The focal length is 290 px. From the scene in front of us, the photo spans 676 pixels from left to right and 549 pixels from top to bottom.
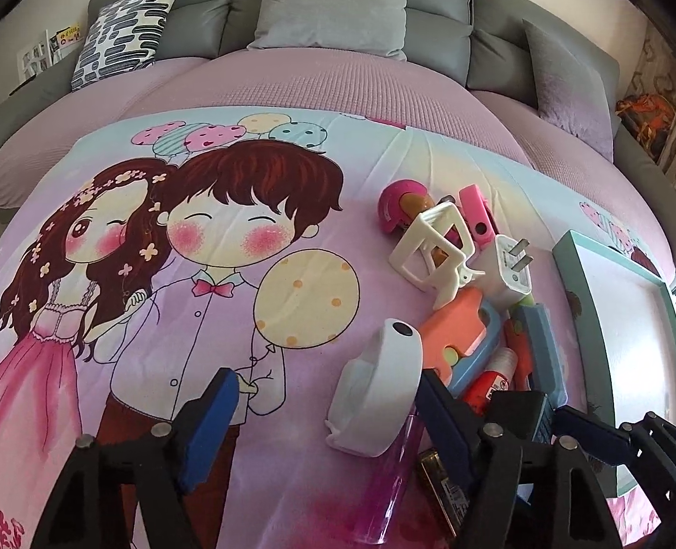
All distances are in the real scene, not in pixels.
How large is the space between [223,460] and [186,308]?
3.42 inches

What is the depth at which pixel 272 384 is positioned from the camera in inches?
5.19

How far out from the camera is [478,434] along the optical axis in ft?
0.224

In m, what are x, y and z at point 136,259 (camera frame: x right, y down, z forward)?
(-0.136, -0.013, 0.159)

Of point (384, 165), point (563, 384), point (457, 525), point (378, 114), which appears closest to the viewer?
point (457, 525)

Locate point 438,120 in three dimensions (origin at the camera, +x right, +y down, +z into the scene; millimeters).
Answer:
(154, -236, 372)

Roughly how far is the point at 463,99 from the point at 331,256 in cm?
54.7

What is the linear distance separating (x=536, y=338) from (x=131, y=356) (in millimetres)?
231

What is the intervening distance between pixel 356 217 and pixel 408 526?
0.636ft

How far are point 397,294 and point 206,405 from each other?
0.126 m

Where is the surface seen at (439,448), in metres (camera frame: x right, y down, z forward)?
(0.036, 0.058, 0.080)

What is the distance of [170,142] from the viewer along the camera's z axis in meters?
0.236

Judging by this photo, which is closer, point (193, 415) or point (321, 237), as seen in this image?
point (193, 415)

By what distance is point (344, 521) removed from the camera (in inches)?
3.74

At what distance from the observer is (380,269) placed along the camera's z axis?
0.181m

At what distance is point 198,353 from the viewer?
0.441 ft

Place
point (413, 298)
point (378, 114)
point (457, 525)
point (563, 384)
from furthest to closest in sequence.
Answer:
point (378, 114), point (413, 298), point (563, 384), point (457, 525)

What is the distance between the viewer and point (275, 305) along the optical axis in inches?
6.23

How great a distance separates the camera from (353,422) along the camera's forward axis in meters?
0.096

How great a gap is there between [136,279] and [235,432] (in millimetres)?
116

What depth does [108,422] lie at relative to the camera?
0.326 feet

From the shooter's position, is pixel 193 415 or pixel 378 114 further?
pixel 378 114

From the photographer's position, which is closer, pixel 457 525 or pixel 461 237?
pixel 457 525
